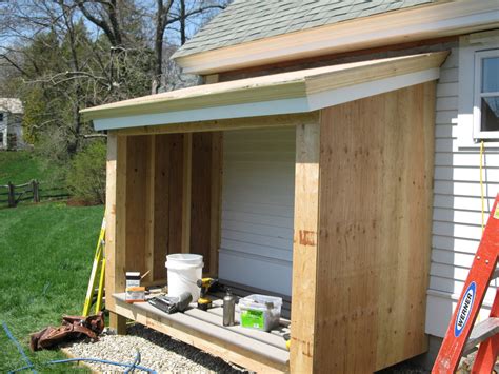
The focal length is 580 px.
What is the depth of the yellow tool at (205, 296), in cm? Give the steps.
Opposite edges: (208, 277), (201, 309)
Real size across the line of sight ≈ 35.3 cm
Size in pixels = √((208 − 201)² + (309 − 277)²) = 33 px
Depth = focal length × real size / size in pixels = 580 × 35.3 / 33 = 620.4 cm
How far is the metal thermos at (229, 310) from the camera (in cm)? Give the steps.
Opposite edges: (229, 289), (229, 326)
Real size across the line of sight ≈ 34.2 cm
Size in pixels = 326 − 289 = 37 px
Depth = focal length × real size / size in pixels = 580 × 34.2 / 37 = 536.1 cm
